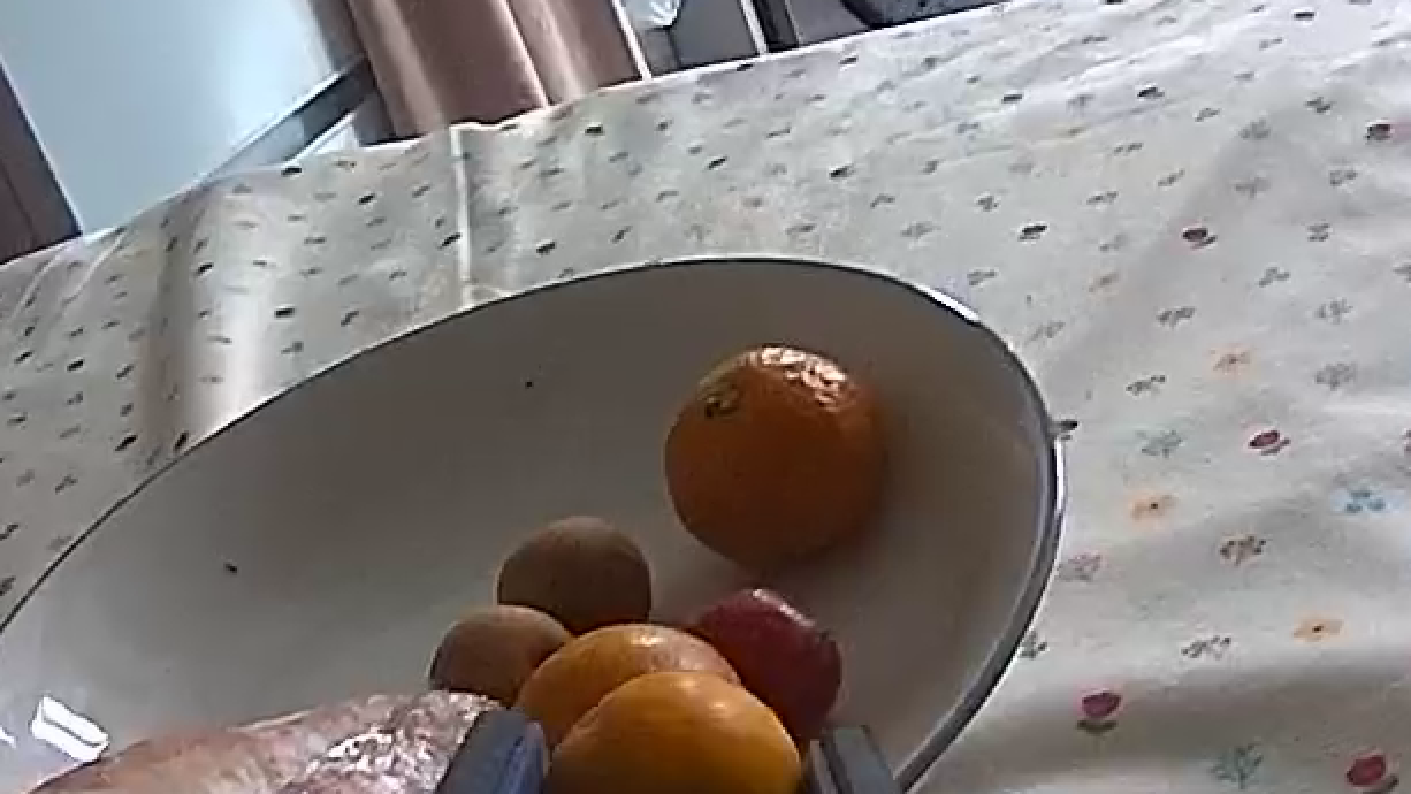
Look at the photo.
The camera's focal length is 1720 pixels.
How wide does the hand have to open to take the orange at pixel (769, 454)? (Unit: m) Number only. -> 0.038
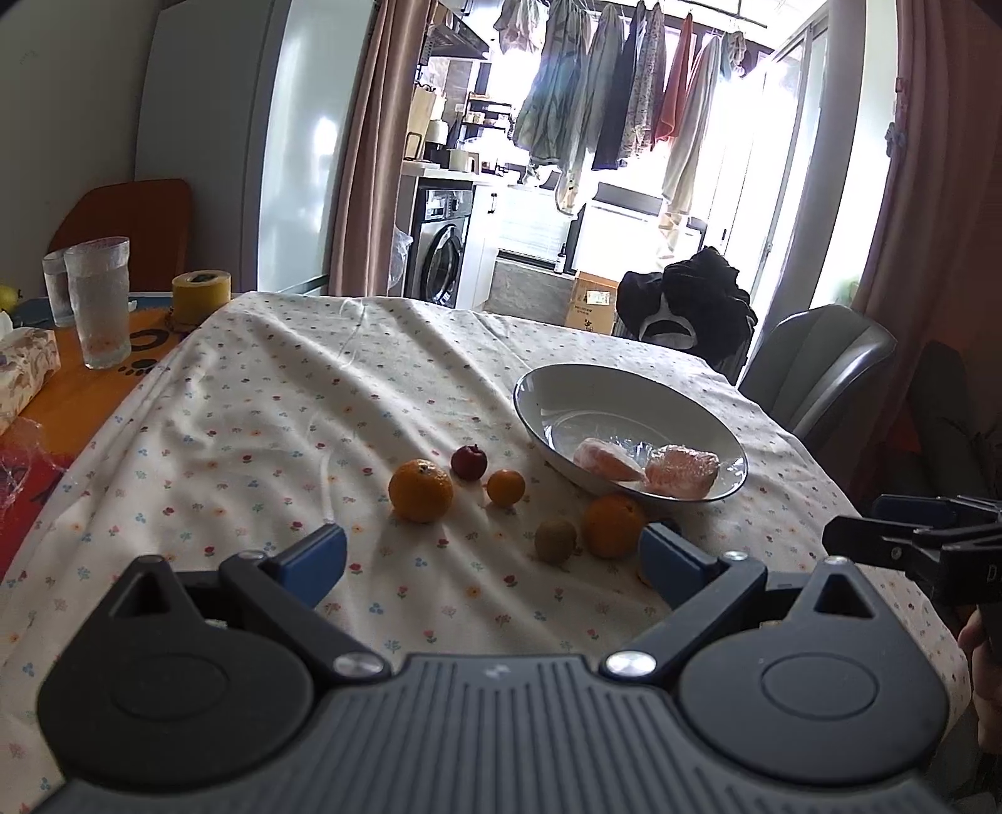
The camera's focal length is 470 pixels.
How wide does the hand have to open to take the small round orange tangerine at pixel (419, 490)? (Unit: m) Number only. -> 0.038
